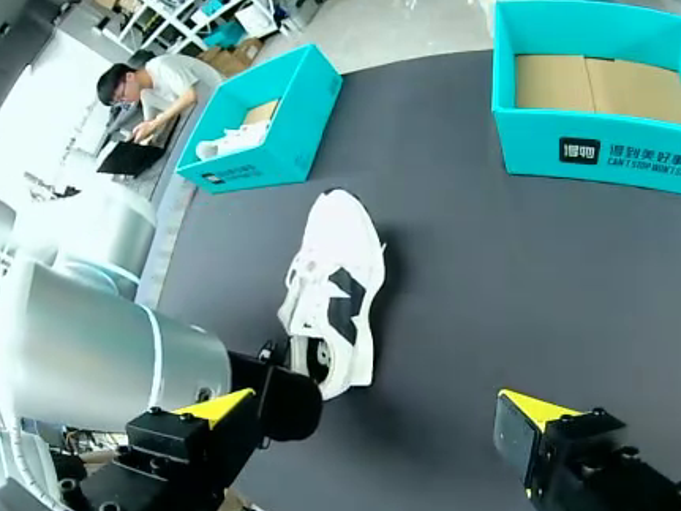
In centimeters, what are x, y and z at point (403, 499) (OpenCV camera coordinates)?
(8.0, 34.2, 37.0)

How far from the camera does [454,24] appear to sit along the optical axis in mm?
1764

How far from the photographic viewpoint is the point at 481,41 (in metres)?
1.594

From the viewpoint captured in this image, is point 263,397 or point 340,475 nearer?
point 263,397

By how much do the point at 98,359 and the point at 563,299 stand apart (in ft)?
1.555

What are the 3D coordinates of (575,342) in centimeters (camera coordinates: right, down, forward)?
(29.0, 10.6, 32.6)

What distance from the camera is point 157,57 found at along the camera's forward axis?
1.339 m

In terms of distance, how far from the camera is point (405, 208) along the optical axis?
52.8cm

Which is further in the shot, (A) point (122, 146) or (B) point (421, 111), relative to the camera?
(A) point (122, 146)

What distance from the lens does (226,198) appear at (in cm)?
83.6

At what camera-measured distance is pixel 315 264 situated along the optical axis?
0.428 metres

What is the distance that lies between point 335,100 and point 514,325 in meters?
0.625

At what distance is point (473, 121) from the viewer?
0.512 metres

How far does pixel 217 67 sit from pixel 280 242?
3.311m

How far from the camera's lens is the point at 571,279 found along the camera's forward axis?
35.3 cm

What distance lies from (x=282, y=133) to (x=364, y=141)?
6.37 inches

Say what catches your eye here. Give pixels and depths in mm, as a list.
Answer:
- whole shoe [335, 290]: 418 mm

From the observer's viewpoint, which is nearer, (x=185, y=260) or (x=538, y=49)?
(x=538, y=49)
